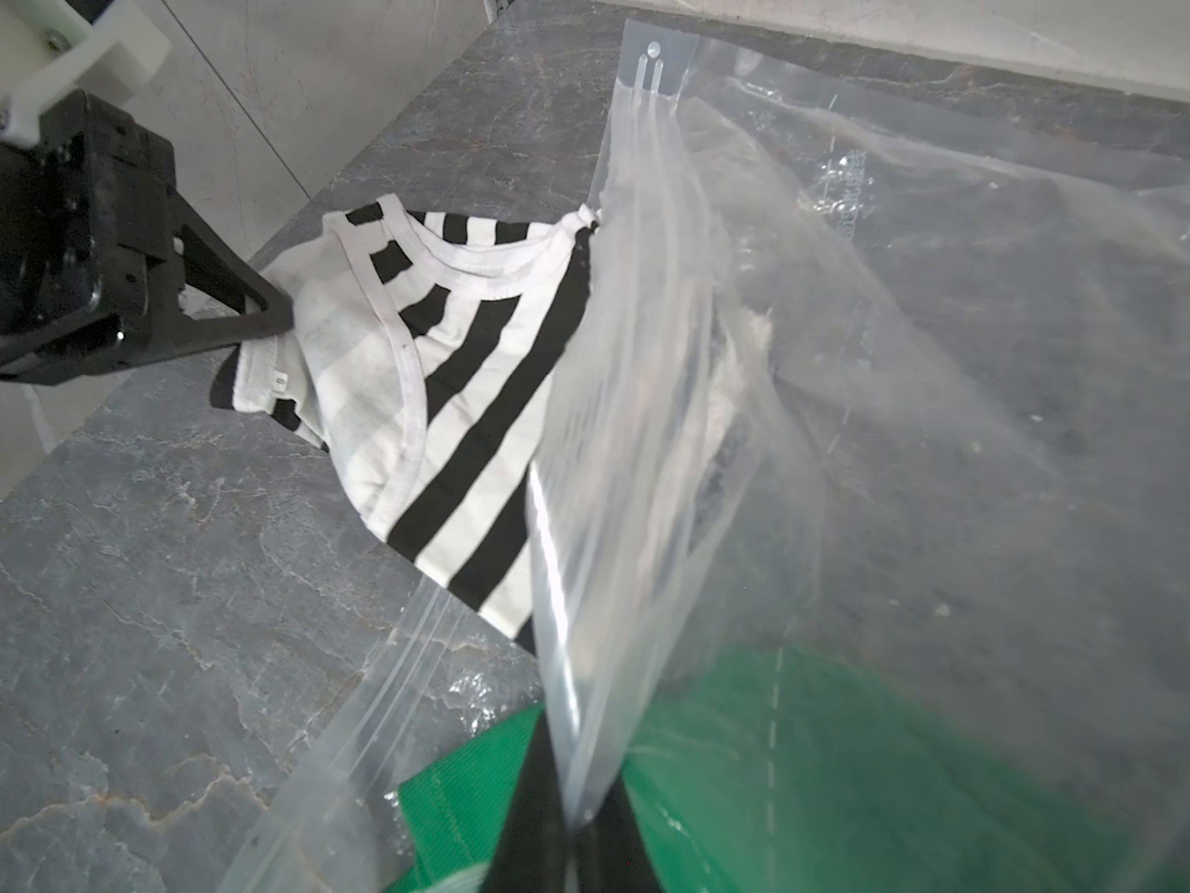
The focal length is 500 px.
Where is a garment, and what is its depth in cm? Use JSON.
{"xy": [438, 305], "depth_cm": 28.8}
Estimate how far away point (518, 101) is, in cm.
38.5
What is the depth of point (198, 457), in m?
0.302
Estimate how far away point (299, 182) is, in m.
0.453
